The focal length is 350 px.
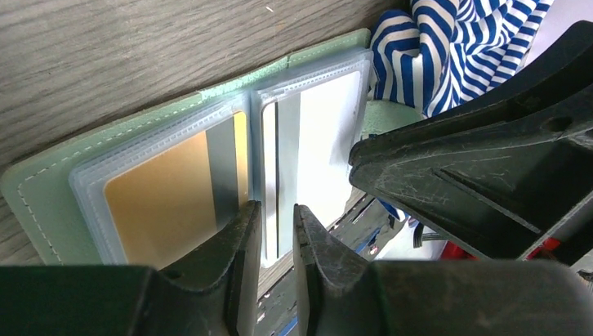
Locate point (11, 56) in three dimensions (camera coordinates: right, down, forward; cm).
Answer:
(-6.1, -2.4, 7.3)

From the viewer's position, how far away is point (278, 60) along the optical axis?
0.445 ft

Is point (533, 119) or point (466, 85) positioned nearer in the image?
point (533, 119)

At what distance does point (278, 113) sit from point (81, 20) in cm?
6.9

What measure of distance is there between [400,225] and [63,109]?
1.058ft

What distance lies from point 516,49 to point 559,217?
0.597ft

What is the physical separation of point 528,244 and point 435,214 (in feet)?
0.122

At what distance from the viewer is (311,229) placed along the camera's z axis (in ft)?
0.359

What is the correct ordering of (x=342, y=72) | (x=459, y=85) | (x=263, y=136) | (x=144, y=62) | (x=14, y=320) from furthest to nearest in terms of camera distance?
1. (x=459, y=85)
2. (x=342, y=72)
3. (x=263, y=136)
4. (x=144, y=62)
5. (x=14, y=320)

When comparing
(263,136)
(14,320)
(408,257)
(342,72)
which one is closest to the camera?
(14,320)

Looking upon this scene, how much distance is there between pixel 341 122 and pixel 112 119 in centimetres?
10.4

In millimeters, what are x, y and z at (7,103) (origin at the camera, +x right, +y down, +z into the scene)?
(-65, -14, 75)

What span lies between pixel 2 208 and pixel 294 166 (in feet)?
0.334

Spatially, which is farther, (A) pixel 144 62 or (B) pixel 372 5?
(B) pixel 372 5

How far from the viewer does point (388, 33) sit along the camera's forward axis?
16.5 cm

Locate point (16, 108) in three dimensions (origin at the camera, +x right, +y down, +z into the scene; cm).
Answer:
(-6.4, -1.4, 7.7)

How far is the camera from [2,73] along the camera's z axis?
0.072m

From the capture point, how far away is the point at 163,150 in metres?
0.103

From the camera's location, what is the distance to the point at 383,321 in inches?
1.29

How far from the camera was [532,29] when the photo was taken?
10.56 inches

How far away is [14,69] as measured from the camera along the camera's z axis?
0.242 ft

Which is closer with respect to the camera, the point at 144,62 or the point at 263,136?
the point at 144,62

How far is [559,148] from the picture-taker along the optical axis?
0.139 meters
